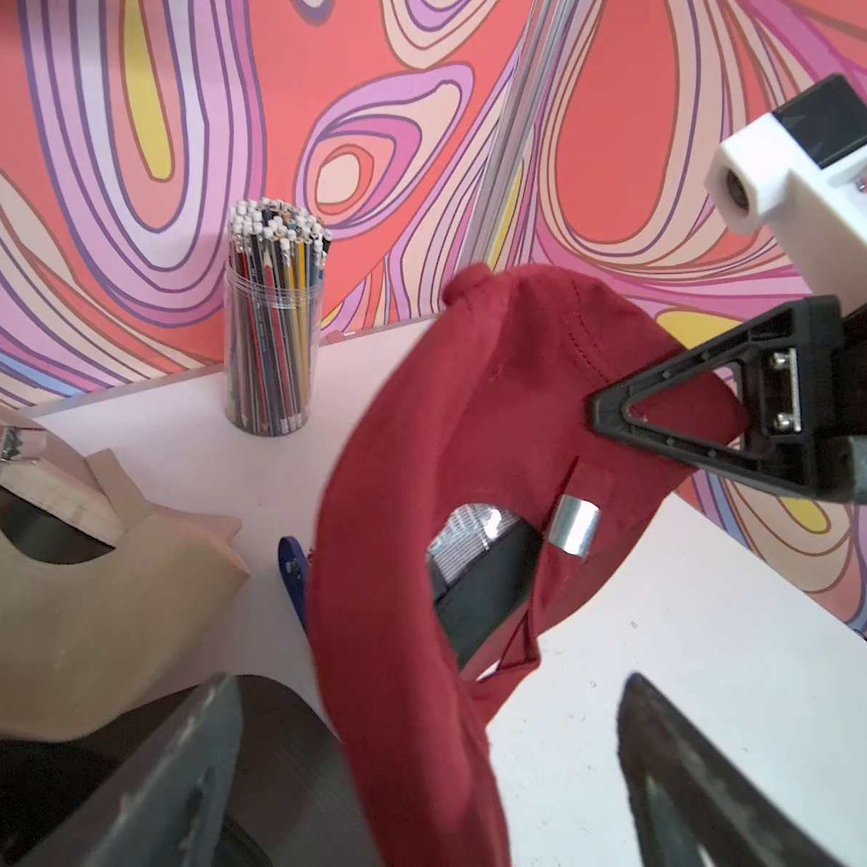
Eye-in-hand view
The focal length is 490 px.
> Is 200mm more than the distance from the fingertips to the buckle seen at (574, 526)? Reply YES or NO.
YES.
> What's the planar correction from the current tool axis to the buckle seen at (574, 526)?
60mm to the right, then 30mm down.
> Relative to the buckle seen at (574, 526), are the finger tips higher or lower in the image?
Lower.
